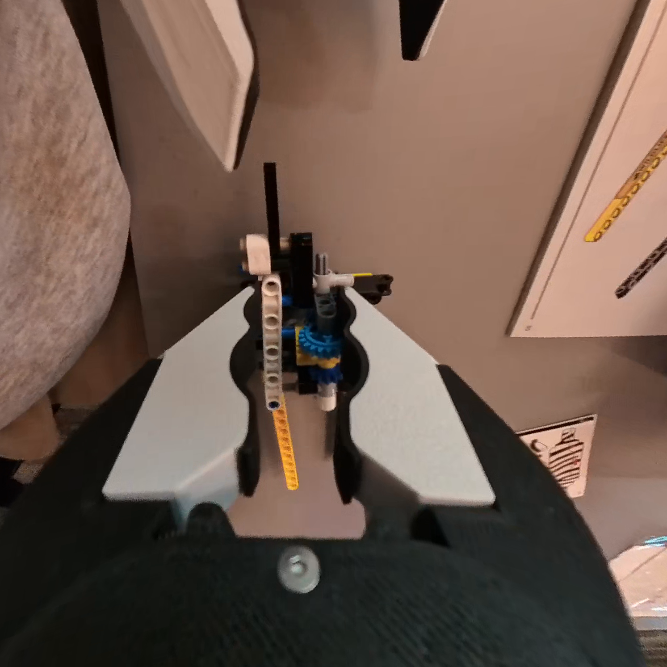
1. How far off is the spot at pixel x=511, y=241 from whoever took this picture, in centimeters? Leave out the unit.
18.3
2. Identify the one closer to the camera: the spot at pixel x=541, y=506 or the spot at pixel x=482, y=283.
spot at pixel x=541, y=506
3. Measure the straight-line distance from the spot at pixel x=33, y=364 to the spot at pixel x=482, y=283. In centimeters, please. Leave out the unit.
21.8
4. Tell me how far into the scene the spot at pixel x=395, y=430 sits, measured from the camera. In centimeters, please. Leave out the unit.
7.7
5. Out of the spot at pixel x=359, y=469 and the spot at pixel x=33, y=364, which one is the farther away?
spot at pixel x=33, y=364
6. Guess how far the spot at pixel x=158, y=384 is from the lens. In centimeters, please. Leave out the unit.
8.2
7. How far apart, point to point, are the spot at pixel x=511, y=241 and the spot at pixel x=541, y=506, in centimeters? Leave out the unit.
14.8
